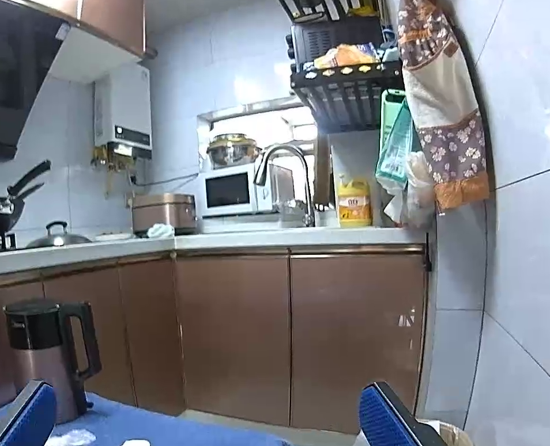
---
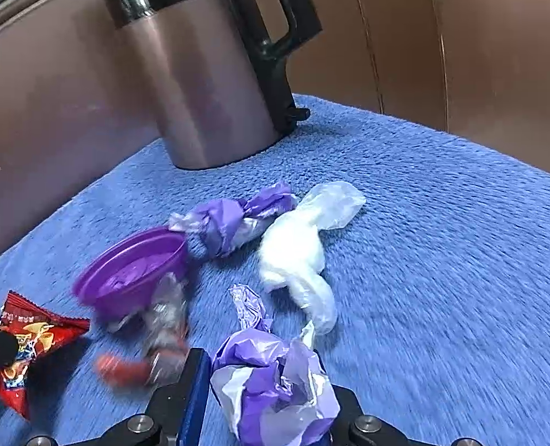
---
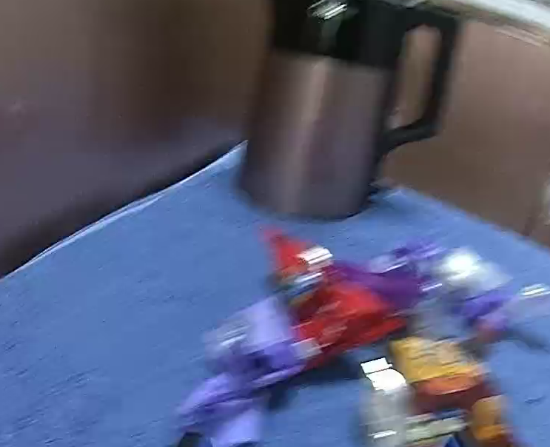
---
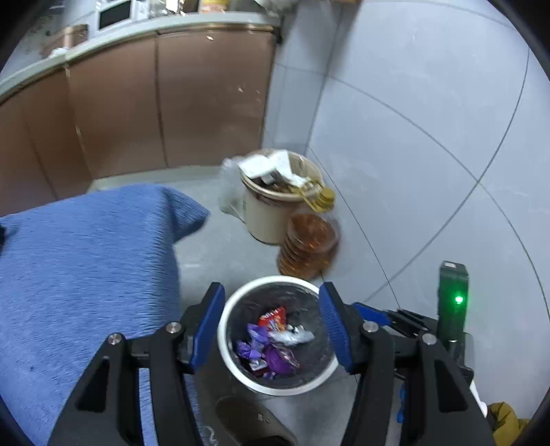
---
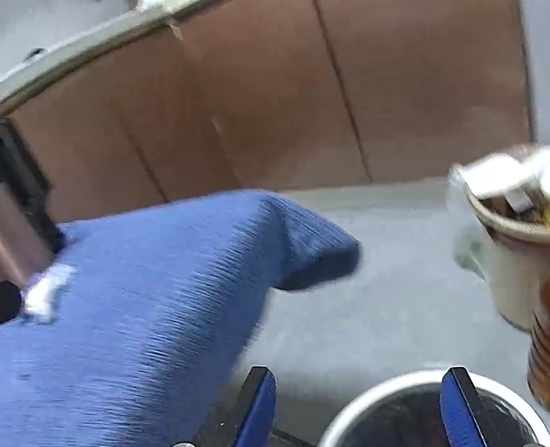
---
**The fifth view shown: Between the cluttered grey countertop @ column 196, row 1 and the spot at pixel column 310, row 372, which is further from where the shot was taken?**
Between the spot at pixel column 310, row 372 and the cluttered grey countertop @ column 196, row 1, the more distant from the lens is the cluttered grey countertop @ column 196, row 1.

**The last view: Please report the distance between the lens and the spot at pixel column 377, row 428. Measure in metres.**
The z-distance from the camera to the spot at pixel column 377, row 428 is 0.39 m.

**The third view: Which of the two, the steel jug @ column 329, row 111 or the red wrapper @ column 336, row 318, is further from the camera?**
Measured from the camera, the farther of the steel jug @ column 329, row 111 and the red wrapper @ column 336, row 318 is the steel jug.

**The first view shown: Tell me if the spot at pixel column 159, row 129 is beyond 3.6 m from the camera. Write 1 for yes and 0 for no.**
0

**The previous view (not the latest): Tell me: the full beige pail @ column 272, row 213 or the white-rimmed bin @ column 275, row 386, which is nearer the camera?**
The full beige pail @ column 272, row 213 and the white-rimmed bin @ column 275, row 386 differ in depth, and the closer of them is the white-rimmed bin.

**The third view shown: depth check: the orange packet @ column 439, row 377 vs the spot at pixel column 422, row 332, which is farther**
Of the orange packet @ column 439, row 377 and the spot at pixel column 422, row 332, the one farther from the camera is the spot at pixel column 422, row 332.

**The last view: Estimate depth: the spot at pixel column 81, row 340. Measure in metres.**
The estimated depth of the spot at pixel column 81, row 340 from the camera is 0.34 m.

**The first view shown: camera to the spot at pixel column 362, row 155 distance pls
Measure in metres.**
Looking through the camera, the spot at pixel column 362, row 155 is about 1.64 m away.

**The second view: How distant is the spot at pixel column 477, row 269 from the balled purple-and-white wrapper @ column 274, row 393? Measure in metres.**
From the balled purple-and-white wrapper @ column 274, row 393 to the spot at pixel column 477, row 269 it is 0.14 m.

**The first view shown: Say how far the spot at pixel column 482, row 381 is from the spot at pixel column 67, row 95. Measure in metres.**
The direct distance between the spot at pixel column 482, row 381 and the spot at pixel column 67, row 95 works out to 2.02 m.

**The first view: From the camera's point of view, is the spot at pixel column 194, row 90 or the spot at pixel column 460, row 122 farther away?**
For the spot at pixel column 460, row 122 versus the spot at pixel column 194, row 90, the deeper object is the spot at pixel column 194, row 90.

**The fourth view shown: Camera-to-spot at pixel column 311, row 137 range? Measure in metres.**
The spot at pixel column 311, row 137 appears at a camera distance of 0.75 m.

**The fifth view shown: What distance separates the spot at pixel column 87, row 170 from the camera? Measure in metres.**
Along the camera's viewing axis, the spot at pixel column 87, row 170 is 0.88 m out.

